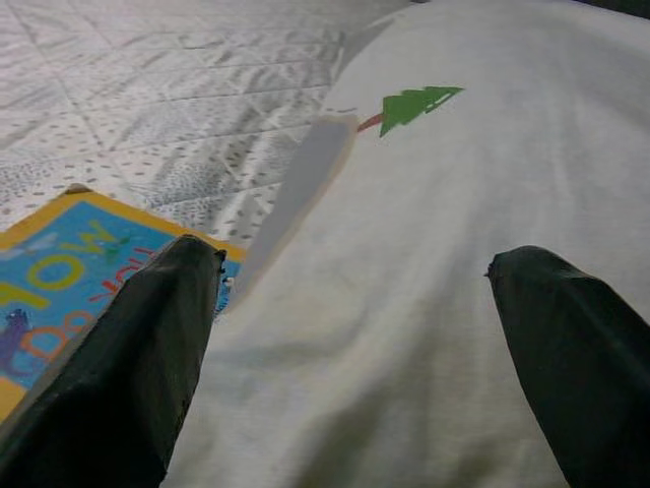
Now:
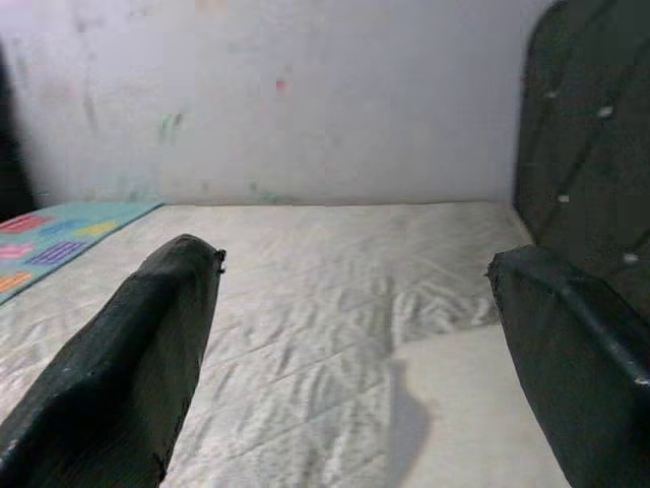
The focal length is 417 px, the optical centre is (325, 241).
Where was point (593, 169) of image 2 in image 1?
out of view
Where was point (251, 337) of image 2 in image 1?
[186, 39]
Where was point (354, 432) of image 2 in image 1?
[295, 105]
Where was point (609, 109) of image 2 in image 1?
out of view
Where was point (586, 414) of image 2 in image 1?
on the gripper
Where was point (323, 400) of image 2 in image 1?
[264, 84]
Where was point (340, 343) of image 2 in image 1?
[286, 58]
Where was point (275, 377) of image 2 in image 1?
[213, 65]
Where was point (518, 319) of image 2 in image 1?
on the gripper
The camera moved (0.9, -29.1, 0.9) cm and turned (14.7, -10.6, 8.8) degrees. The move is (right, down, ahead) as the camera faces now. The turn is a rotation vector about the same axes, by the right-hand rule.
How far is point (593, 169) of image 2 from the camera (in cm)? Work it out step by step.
In image 1: out of view, so can't triangulate
Estimated depth ≈ 65.2 cm
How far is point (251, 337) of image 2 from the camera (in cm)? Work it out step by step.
In image 1: (186, 39)
Lens distortion: small
Corrected for the turn = (186, 39) rotated by (-14.7, 10.6, -8.8) degrees = (257, 179)
Shift in y = 179 - 337 = -158 px
Pixels from centre = 179 - 241 = -62 px
Depth = (focal length * move down - pixels from centre * move ahead) / shift = (417 * (-29.1) - (-62) * 0.9) / (-158) = (-12134.7 - (-55.8)) / (-158) = -12078.9 / (-158) = 76.4 cm
